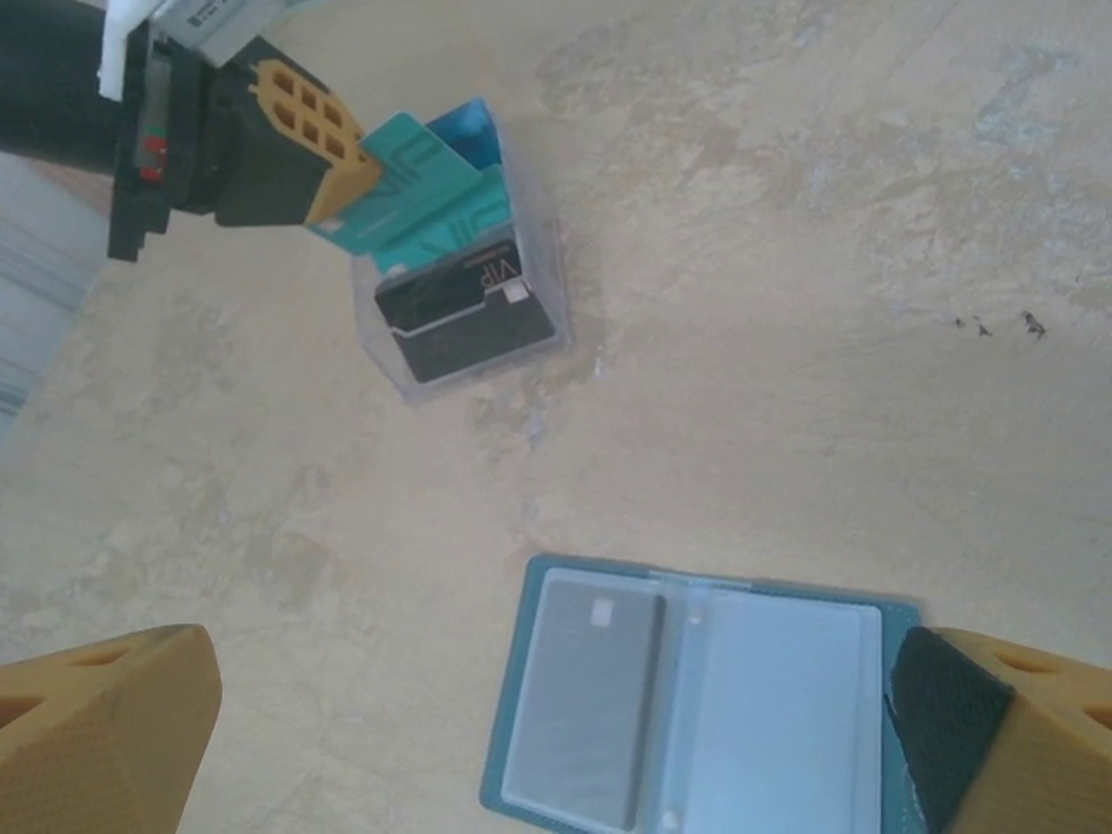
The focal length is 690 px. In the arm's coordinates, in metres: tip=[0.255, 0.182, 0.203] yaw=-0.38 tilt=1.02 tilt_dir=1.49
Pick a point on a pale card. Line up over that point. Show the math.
Pale card: at (591, 695)
Where the gripper would land: (785, 729)
Offset right in the picture ≈ -0.073 m
Offset up in the picture ≈ 0.014 m
Picture right, in the arm's axes = (cos(yaw), sin(yaw)) = (cos(-0.38), sin(-0.38)) = (0.929, -0.371)
Picture up, in the arm's axes = (-sin(yaw), cos(yaw)) = (0.371, 0.929)
Move = offset right · picture right + offset up · picture up = -0.073 · (0.929, -0.371) + 0.014 · (0.371, 0.929) = (-0.063, 0.040) m
New position = tip + move = (0.255, 0.182) + (-0.063, 0.040) = (0.192, 0.222) m
Length of the move = √((-0.063)² + 0.040²) = 0.075 m
Lined up to begin with (within 0.02 m)? 0.075 ≥ 0.02, so no
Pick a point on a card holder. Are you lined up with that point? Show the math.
Card holder: at (782, 695)
Where the gripper would land: (785, 729)
Offset right in the picture ≈ 0.001 m
Offset up in the picture ≈ 0.011 m
Picture right, in the arm's axes = (cos(yaw), sin(yaw)) = (cos(-0.38), sin(-0.38)) = (0.929, -0.371)
Picture up, in the arm's axes = (-sin(yaw), cos(yaw)) = (0.371, 0.929)
Move = offset right · picture right + offset up · picture up = 0.001 · (0.929, -0.371) + 0.011 · (0.371, 0.929) = (0.005, 0.010) m
New position = tip + move = (0.255, 0.182) + (0.005, 0.010) = (0.260, 0.192) m
Length of the move = √(0.005² + 0.010²) = 0.011 m
Lined up (within 0.02 m)? 0.011 < 0.02, so yes
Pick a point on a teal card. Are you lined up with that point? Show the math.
Teal card: at (426, 174)
Where the gripper would land: (785, 729)
Offset right in the picture ≈ -0.122 m
Offset up in the picture ≈ 0.251 m
Picture right, in the arm's axes = (cos(yaw), sin(yaw)) = (cos(-0.38), sin(-0.38)) = (0.929, -0.371)
Picture up, in the arm's axes = (-sin(yaw), cos(yaw)) = (0.371, 0.929)
Move = offset right · picture right + offset up · picture up = -0.122 · (0.929, -0.371) + 0.251 · (0.371, 0.929) = (-0.020, 0.278) m
New position = tip + move = (0.255, 0.182) + (-0.020, 0.278) = (0.235, 0.460) m
Length of the move = √((-0.020)² + 0.278²) = 0.279 m
Lined up (within 0.02 m)? 0.279 ≥ 0.02, so no
